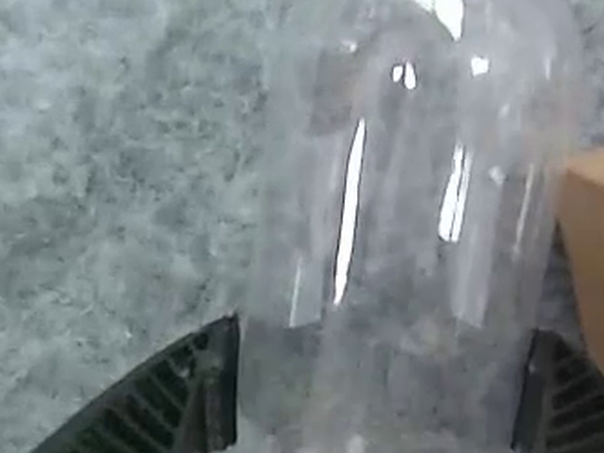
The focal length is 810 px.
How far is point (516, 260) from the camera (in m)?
0.129
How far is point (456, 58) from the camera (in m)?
0.122
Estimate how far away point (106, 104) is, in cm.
13.4
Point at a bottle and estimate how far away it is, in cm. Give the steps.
Location: (421, 113)
Edges: (262, 206), (550, 237)
Size in pixels = √((550 - 262)² + (237 - 206)²) = 290 px
Physical size ≈ 4.7 cm
Depth = focal length × physical size / size in pixels = 810 × 4.7 / 290 = 13.1 cm
